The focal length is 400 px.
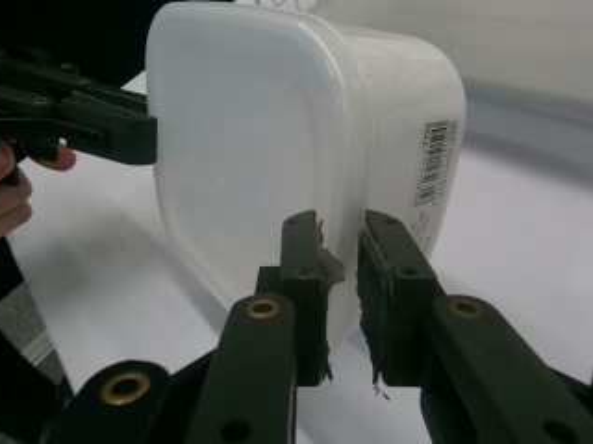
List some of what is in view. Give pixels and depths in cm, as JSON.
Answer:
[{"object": "container", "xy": [284, 119], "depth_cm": 13.1}]

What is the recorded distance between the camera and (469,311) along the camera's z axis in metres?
0.071

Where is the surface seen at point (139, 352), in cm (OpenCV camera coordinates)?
(-9.2, 7.7, 23.9)

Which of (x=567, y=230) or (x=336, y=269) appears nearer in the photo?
(x=336, y=269)

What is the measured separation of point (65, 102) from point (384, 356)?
17.1cm

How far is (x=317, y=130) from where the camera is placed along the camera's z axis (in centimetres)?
11.0

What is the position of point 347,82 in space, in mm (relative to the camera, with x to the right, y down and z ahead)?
(13, -34, 98)

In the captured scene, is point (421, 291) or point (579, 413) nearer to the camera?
point (579, 413)

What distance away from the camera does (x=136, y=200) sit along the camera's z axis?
33.1cm

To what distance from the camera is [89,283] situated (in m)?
0.290

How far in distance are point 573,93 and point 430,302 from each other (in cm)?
21.0

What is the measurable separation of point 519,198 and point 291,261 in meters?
0.175

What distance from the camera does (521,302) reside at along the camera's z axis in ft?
0.588

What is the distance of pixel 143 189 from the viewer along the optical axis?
33.6 cm

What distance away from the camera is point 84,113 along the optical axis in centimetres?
17.7

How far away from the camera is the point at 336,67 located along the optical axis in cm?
9.8

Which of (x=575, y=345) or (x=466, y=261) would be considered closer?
(x=575, y=345)

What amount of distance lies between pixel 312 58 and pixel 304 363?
0.073m
